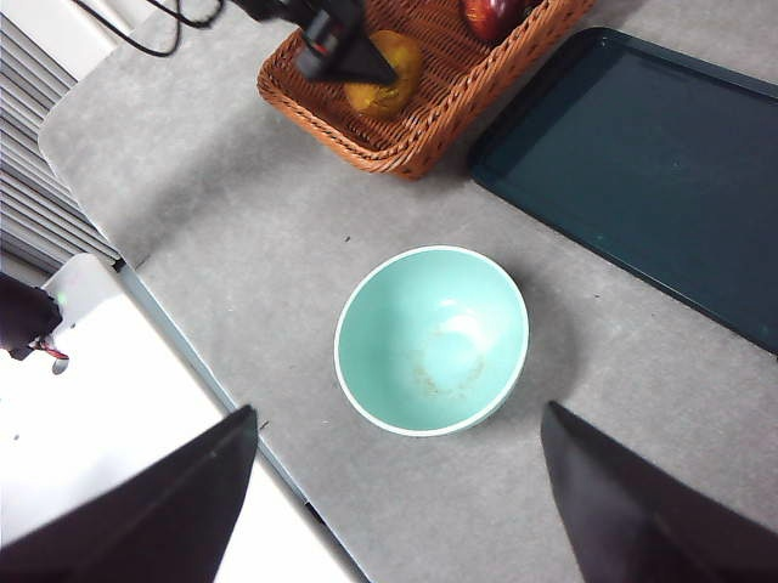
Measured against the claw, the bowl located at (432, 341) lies right.
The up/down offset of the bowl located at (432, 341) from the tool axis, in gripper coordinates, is 9.8 cm down.
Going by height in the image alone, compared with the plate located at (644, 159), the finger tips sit lower.
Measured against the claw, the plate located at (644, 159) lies right.
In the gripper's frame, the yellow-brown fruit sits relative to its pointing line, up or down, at 7.7 cm up.
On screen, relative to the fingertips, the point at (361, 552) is lower.
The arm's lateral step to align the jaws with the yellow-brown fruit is 0.6 cm right.
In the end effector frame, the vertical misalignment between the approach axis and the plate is 1.9 cm up.
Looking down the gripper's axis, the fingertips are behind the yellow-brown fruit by 35.7 cm.
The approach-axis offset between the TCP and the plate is 28.1 cm.
